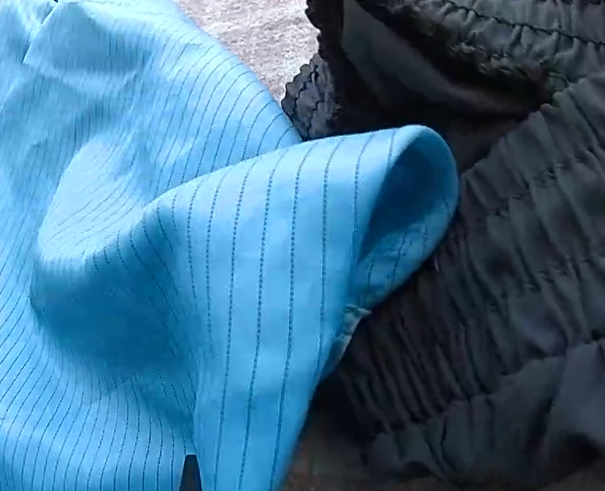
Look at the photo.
Input: Estimate the distance from the camera to the spot at (261, 195). Measure in meters. A rough figure will do. Answer in JSON.
Output: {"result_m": 0.10}
Input: Work out how far the spot at (28, 433) is from the camera's viewpoint. Measure in meters. A rough figure will do. Answer in JSON.
Output: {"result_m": 0.13}
Input: Tell me the distance between the spot at (110, 471) and the spot at (261, 195). Measure in meters. A rough figure will do. Answer in JSON.
Output: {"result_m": 0.09}
Input: Tell me which of the spot at (455, 295) and the spot at (111, 81) is more distant from the lens. Answer in JSON.
Output: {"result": "spot at (111, 81)"}
Input: Hey, which is nearer the camera, the spot at (95, 303) or the spot at (444, 210)? Answer in JSON.
Output: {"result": "spot at (444, 210)"}
Input: Find the depth of the spot at (110, 471). Measure in meters. A rough figure will do. Answer in JSON.
Output: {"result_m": 0.12}
